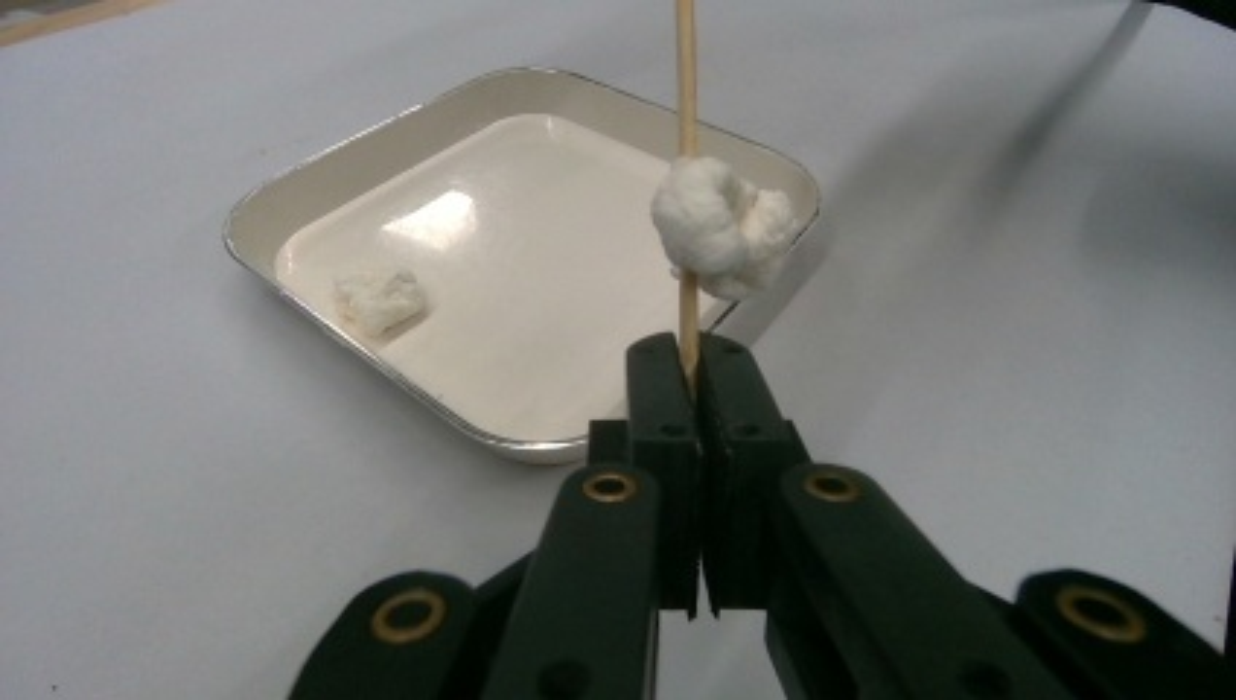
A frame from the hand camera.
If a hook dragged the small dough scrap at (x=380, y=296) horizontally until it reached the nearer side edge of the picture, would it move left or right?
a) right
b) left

b)

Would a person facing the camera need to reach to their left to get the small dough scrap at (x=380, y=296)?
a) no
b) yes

a)

